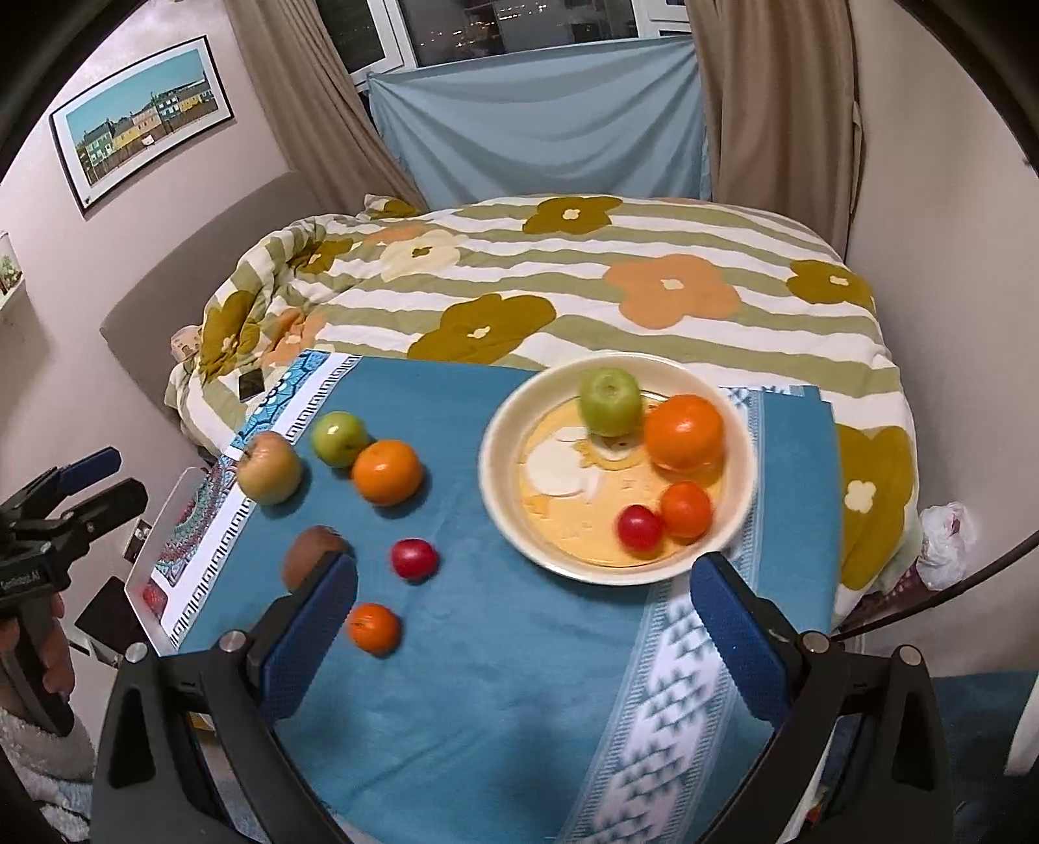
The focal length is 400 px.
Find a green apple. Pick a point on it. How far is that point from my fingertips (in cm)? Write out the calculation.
Where the fingertips would meet: pixel (524, 552), depth: about 12.9 cm
Green apple: pixel (611, 397), depth: about 28.3 cm
Forward = object depth - fingertip depth = 28.3 - 12.9 = 15.4 cm
Right of the fingertips: about 6.4 cm
Down from the fingertips: about -7.0 cm
Total distance = sqrt(forward^2 + right^2 + down^2) = sqrt(15.4^2 + 6.4^2 + (-7.0)^2) = 18.1 cm
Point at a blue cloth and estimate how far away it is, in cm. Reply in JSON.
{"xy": [608, 115], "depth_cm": 103.6}
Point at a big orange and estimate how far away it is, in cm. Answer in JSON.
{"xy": [683, 429], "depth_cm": 25.1}
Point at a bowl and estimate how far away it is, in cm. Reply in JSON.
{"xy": [658, 376], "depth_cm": 32.1}
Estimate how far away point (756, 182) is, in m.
0.926
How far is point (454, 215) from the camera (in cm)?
116.4
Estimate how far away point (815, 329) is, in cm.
57.0
